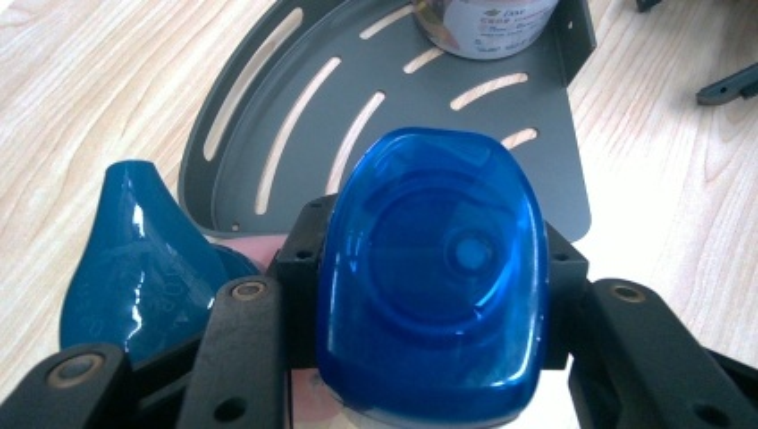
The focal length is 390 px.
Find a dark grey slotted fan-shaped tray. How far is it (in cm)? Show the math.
Location: (319, 86)
Edge pixels: (199, 117), (571, 119)
Size in the image = √((571 − 199)² + (119 − 117)²) = 372 px
True size ≈ 21.9 cm
Depth = focal length × true size ÷ size in the image = 390 × 21.9 ÷ 372 = 23.0 cm
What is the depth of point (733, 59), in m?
0.254
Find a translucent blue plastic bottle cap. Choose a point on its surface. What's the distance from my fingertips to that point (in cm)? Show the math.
Where the fingertips would meet: pixel (412, 240), depth ≈ 11.4 cm
Translucent blue plastic bottle cap: pixel (433, 288), depth ≈ 7.2 cm
Ahead = object depth − fingertip depth = 7.2 − 11.4 = -4.2 cm
Right of the fingertips ≈ 0.0 cm
Down from the fingertips ≈ 0.6 cm
Straight-line distance = √(ahead² + right² + down²) = √((-4.2)² + 0.0² + 0.6²) = 4.2 cm
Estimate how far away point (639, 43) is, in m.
0.259
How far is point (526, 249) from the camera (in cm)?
7.4
